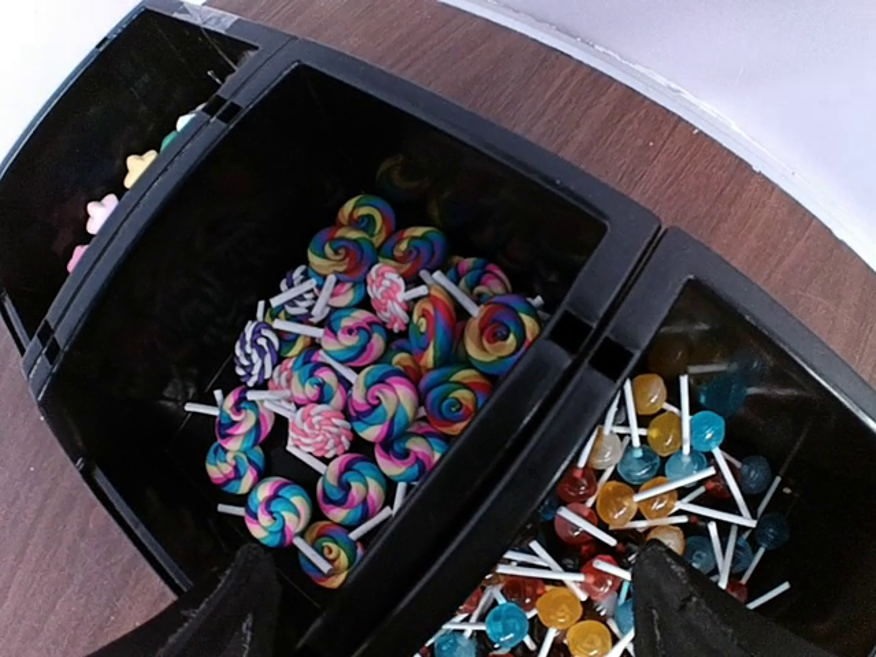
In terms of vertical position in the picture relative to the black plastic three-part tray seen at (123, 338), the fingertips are further down.
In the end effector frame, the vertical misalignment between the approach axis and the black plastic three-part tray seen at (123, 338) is 0.034 metres up.
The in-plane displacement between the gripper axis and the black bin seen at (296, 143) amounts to 0.051 metres left and 0.086 metres up.
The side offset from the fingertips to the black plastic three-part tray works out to 0.104 metres left.
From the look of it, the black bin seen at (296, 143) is 0.140 metres from the camera.
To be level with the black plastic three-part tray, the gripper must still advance 0.048 metres.
